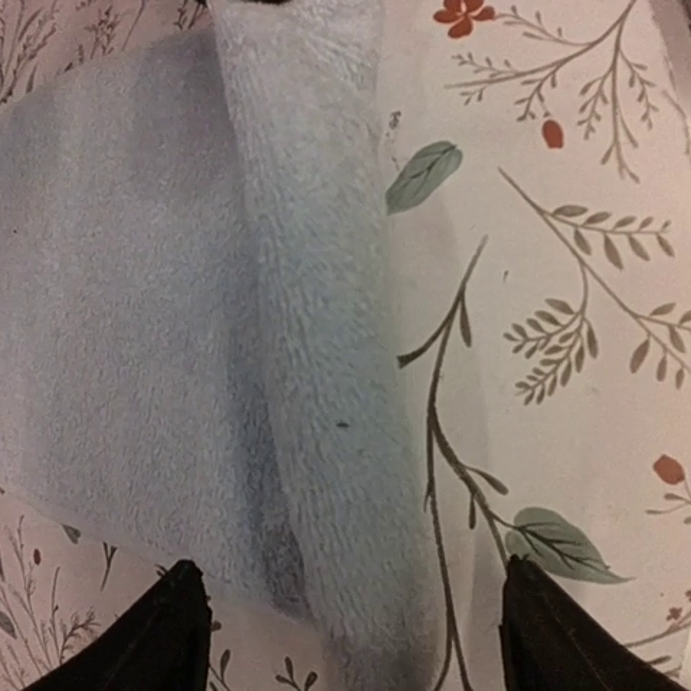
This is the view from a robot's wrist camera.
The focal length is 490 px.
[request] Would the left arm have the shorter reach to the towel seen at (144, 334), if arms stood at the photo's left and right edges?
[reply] yes
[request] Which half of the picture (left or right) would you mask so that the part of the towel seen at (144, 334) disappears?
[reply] left
